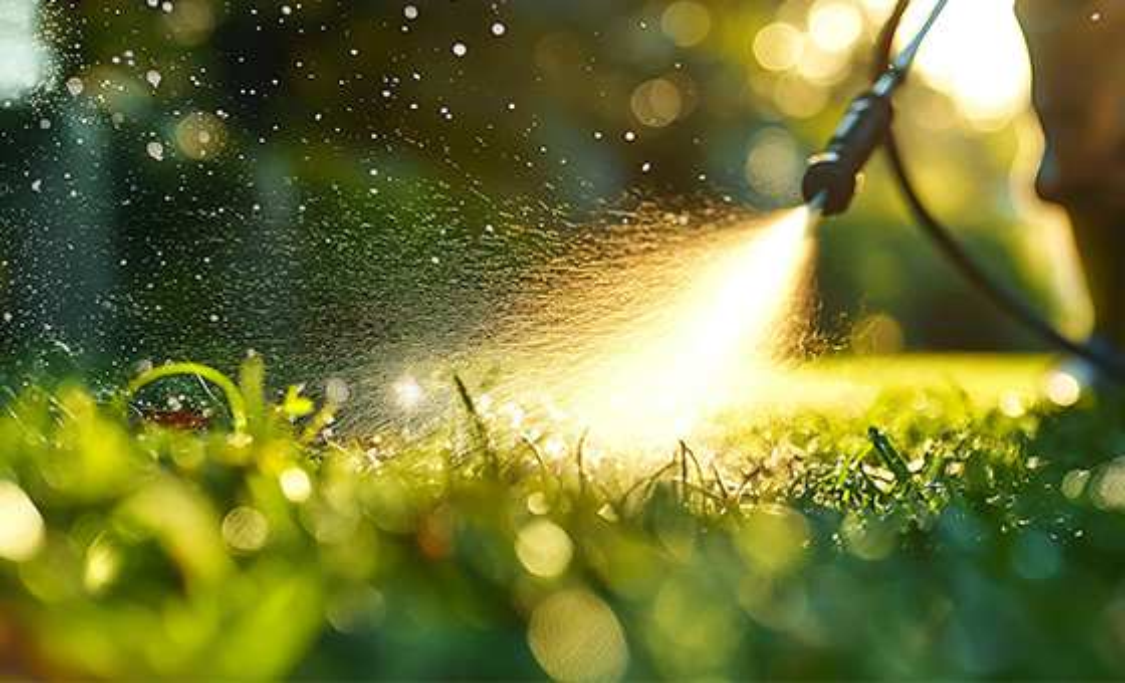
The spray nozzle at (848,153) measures 0.03 m across.
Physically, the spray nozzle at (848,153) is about 0.10 m in length.
